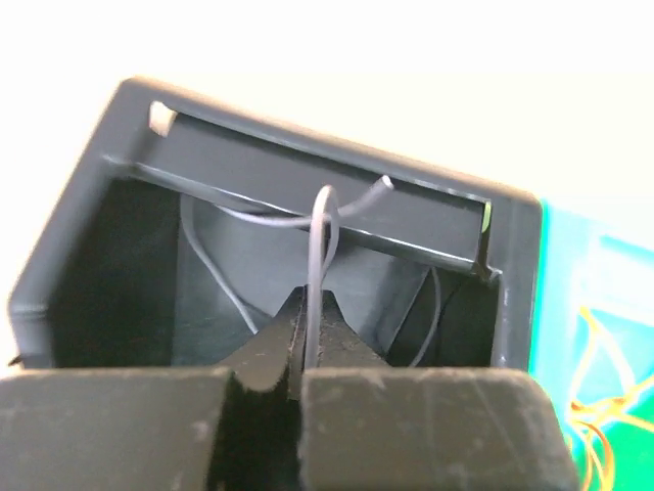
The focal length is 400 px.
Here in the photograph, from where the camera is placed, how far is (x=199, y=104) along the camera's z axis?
0.100 metres

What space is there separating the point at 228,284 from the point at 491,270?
11.2 centimetres

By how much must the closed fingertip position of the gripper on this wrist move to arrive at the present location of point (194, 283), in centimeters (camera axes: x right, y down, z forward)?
(-5.3, -0.2, 2.5)

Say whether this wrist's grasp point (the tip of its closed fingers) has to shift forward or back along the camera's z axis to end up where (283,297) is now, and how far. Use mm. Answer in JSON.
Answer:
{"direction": "forward", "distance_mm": 26}

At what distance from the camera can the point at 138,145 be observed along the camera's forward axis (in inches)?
3.82

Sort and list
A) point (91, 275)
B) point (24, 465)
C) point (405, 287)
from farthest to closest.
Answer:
point (405, 287) > point (91, 275) > point (24, 465)

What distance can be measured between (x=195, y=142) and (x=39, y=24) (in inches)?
3.00

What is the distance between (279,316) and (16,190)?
13.0cm

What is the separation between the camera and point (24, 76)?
13.4 centimetres

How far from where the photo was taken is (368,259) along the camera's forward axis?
16.2 cm

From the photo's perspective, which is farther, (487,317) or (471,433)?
(487,317)

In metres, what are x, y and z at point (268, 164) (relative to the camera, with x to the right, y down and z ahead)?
(-0.016, -0.022, 0.103)

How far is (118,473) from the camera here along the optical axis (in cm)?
2.9

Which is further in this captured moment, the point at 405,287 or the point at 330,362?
the point at 405,287

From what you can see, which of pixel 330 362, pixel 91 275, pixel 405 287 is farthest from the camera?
pixel 405 287

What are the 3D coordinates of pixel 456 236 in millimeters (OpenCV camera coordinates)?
(33, -4, 105)

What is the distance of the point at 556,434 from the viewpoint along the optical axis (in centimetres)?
3.1

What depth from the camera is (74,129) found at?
0.469 feet

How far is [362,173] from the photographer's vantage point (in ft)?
0.346

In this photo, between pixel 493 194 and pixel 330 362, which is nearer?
pixel 330 362

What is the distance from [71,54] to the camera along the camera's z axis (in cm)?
12.9

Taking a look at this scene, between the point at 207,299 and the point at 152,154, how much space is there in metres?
0.092

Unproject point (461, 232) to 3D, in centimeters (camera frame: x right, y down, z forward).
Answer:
(3.5, -0.5, 10.5)

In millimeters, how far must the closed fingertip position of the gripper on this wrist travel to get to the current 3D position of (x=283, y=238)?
27

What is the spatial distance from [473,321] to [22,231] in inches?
7.27

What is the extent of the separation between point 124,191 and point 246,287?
77mm

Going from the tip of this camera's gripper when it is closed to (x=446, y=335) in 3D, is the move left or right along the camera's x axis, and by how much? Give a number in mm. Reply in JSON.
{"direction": "right", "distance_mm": 44}
